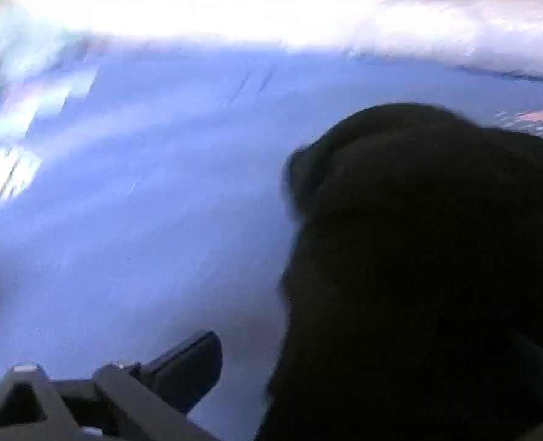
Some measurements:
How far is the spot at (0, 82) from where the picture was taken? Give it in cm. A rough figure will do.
52 centimetres.
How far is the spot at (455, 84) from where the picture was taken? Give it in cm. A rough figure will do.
35 centimetres.
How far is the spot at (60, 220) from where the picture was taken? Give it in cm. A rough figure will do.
24 centimetres.
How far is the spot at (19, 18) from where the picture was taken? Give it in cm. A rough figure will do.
56 centimetres.
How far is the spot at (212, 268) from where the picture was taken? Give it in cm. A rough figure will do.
19 centimetres.
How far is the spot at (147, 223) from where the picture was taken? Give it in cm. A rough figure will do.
22 centimetres.
